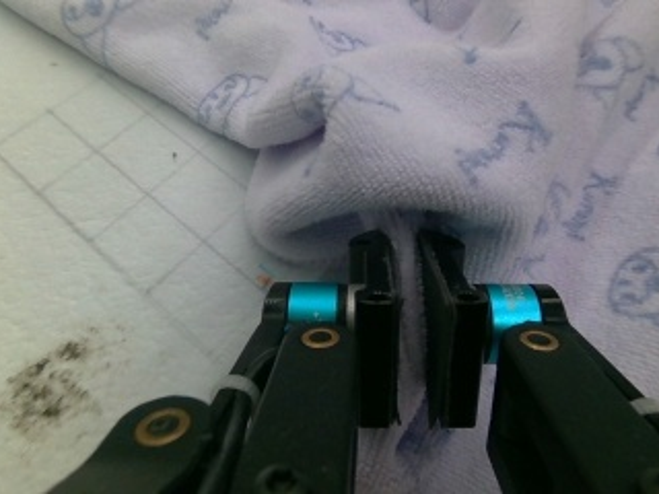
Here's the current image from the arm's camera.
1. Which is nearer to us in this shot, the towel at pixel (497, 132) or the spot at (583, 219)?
The towel at pixel (497, 132) is closer.
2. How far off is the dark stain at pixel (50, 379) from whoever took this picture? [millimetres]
Roughly 109 millimetres from the viewpoint.
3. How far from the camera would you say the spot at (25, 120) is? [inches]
I'd say 5.7 inches.
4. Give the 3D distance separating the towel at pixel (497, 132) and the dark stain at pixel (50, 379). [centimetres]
About 11.6 centimetres apart.
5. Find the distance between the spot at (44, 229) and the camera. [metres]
Close to 0.127 metres.
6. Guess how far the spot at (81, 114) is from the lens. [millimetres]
Looks like 146 millimetres.
